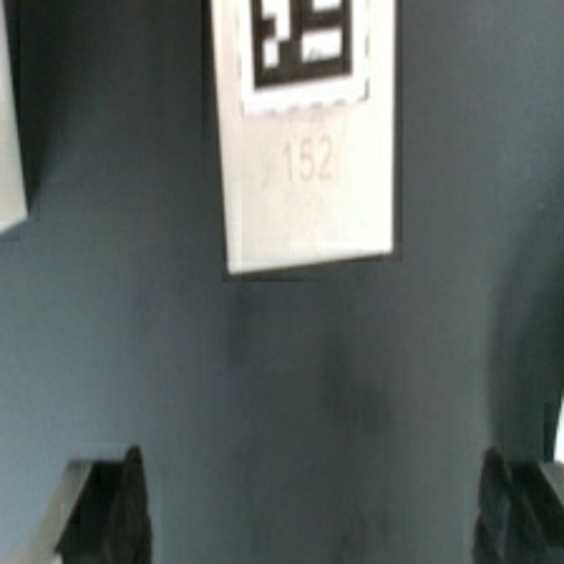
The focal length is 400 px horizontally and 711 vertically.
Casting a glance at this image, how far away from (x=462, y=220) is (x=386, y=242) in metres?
0.047

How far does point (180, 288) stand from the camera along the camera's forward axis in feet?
0.395

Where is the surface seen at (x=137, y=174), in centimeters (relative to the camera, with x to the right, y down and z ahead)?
(-4.3, -1.7, 11.5)

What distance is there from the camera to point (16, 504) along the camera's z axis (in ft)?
0.425

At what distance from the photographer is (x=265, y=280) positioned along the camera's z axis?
0.395ft

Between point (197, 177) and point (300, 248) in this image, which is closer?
point (300, 248)

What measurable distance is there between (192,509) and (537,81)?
12.7 cm

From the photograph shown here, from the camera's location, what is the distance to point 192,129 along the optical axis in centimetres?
11.3

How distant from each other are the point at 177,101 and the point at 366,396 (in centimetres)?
7.6

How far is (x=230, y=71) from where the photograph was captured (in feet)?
0.254

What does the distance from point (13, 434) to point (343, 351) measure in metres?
0.105

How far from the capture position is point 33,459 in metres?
0.127

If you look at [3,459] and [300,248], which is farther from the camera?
[3,459]

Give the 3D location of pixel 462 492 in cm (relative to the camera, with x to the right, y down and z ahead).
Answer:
(5.8, 4.0, 13.2)

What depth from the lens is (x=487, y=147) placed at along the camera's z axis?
115 mm

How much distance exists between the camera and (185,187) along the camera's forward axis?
11.6 centimetres

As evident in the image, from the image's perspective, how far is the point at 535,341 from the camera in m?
0.125

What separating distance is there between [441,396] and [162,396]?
0.290 ft

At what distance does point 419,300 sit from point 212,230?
6.4 cm

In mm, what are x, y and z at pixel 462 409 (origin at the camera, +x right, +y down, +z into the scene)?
(56, 24, 128)
